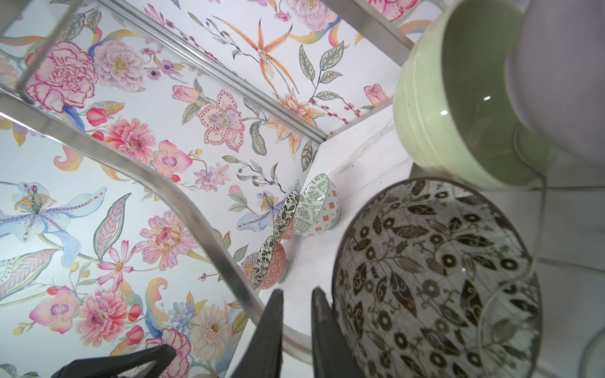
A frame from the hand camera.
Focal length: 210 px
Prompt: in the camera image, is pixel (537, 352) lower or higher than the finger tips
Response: Pixel (537, 352) is lower in the camera image.

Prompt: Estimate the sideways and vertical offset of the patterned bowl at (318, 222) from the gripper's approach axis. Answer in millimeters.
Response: Move 42 mm to the right and 130 mm down.

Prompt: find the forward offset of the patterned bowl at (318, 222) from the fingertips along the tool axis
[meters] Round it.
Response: I'd say 0.22 m.

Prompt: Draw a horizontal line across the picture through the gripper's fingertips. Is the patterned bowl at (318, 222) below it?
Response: No.

